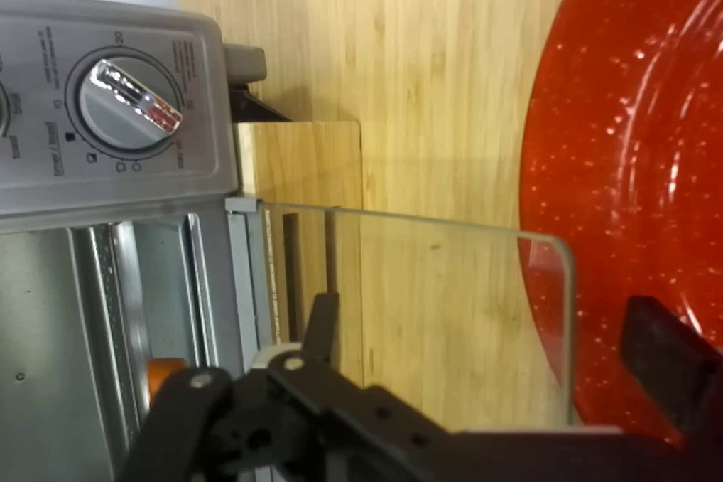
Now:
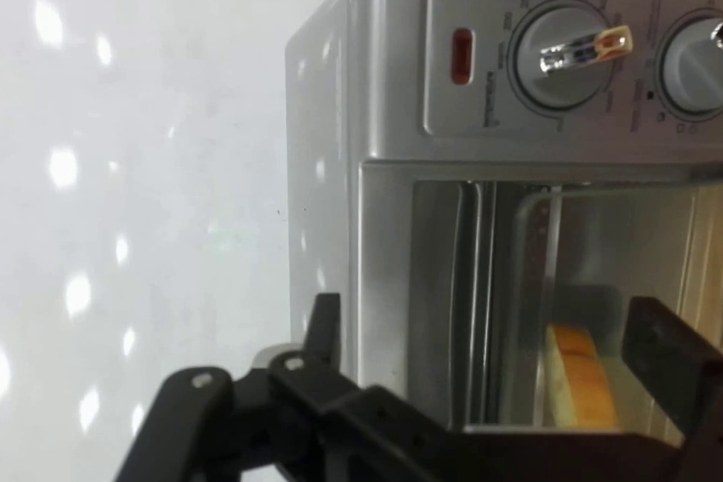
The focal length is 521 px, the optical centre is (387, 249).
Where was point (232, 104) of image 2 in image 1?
out of view
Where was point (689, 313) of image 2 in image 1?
[209, 339]
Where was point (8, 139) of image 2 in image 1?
out of view
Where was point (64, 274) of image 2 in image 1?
out of view
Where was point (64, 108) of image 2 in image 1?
out of view
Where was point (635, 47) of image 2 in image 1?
[30, 88]
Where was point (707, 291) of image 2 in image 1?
[219, 314]
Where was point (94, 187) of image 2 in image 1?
out of view
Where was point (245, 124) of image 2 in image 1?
out of view
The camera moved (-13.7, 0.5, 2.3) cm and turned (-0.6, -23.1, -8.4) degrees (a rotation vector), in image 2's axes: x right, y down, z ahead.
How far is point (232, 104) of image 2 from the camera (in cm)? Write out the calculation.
In image 1: out of view, so can't triangulate
Estimated depth: about 44.8 cm
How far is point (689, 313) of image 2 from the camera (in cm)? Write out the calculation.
In image 1: (209, 339)
Lens distortion: small
With the camera's turn undone = (209, 339) rotated by (0.6, 23.1, 8.4) degrees = (415, 318)
Disparity in x = 415 - 689 = -274 px
Pixels from centre = 415 - 387 = 28 px
Depth = (focal length * move right - pixels from centre * move ahead) / disparity = (521 * (-13.7) - 28 * 2.3) / (-274) = (-7137.7 - 64.4) / (-274) = -7202.1 / (-274) = 26.3 cm
